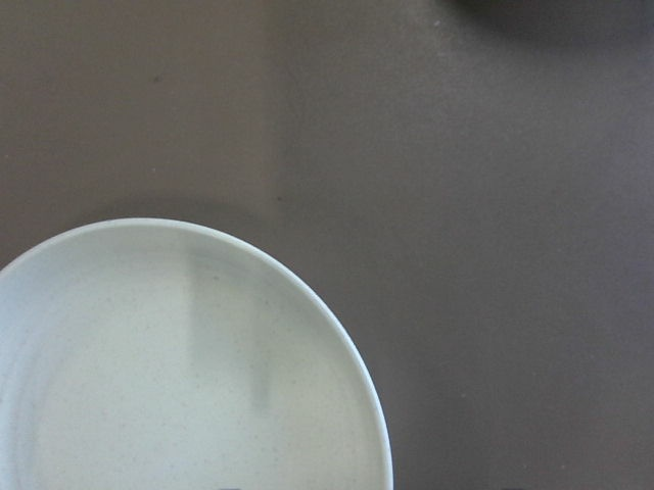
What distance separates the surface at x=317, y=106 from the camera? I'd estimate 20.5 cm.
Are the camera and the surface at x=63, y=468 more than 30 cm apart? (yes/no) no
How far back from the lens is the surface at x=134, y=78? Estimated at 21.8 cm.
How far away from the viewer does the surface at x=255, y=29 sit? Close to 21.1 cm.
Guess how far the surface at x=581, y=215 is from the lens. That's 18.7 cm.
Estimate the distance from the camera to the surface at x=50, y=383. Approximately 21.1 cm.
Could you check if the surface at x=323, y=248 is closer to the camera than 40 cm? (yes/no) yes
